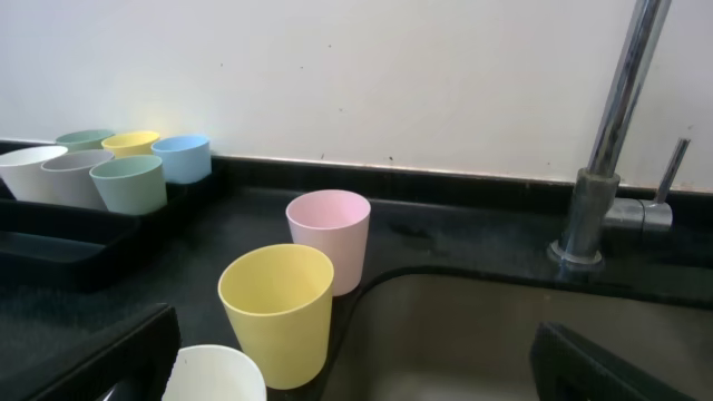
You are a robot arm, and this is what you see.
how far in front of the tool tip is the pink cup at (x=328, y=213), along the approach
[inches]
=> Still 9.5 inches.
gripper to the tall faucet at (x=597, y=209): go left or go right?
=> From what I can see, right.
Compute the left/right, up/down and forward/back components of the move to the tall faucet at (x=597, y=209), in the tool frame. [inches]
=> The gripper should go 9.3 inches to the right, 3.9 inches down and 9.7 inches forward.
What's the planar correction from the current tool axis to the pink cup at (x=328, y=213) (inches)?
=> In gripper coordinates, pointing the fingers straight at the pink cup at (x=328, y=213) calls for a shift of 1.2 inches to the left and 4.0 inches down.
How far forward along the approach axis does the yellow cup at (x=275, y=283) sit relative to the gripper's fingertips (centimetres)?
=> Estimated 15.0 centimetres.
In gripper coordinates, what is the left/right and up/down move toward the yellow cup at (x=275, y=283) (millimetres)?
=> The alignment correction needed for the yellow cup at (x=275, y=283) in the gripper's own frame is 65 millimetres to the left and 113 millimetres down.
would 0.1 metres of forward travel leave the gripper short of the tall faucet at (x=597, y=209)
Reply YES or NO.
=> YES.
